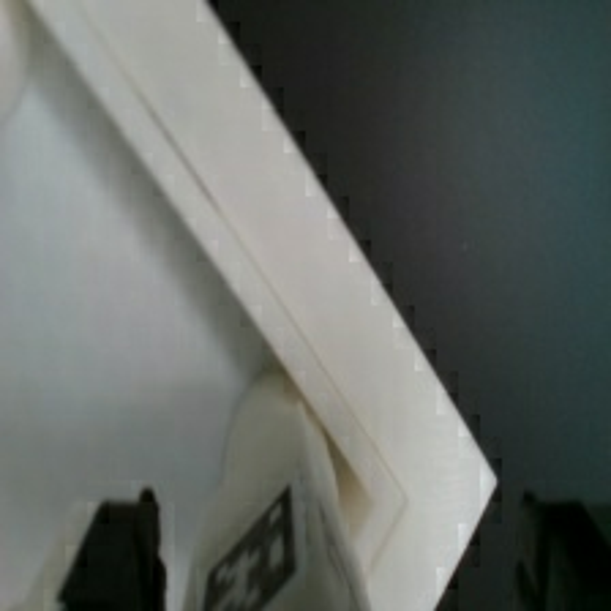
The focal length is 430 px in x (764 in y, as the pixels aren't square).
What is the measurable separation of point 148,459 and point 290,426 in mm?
67

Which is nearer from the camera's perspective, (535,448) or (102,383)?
(102,383)

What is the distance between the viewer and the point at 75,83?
123 mm

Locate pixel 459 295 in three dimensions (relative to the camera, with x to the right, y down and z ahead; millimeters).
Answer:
(52, -1, 149)

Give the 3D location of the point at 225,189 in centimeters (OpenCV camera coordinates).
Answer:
(-2.1, -1.6, 10.7)

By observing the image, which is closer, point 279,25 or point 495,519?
point 279,25

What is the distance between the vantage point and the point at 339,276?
113mm

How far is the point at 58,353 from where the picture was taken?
130 millimetres

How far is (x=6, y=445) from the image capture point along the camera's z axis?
13.1cm

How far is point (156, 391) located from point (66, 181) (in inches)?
1.70

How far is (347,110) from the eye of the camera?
13.8 centimetres

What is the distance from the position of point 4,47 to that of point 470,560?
0.177 m

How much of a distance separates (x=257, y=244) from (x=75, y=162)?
0.059m

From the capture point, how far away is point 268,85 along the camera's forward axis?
134 mm

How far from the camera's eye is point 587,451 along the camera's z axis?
162mm

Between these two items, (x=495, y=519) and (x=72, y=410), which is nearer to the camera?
(x=72, y=410)

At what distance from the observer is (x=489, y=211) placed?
148 mm

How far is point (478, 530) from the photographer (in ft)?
0.525

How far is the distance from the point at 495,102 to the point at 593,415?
0.254ft

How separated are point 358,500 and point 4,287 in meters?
0.109

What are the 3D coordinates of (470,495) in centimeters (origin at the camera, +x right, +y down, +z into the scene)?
(4.7, 3.2, 12.6)
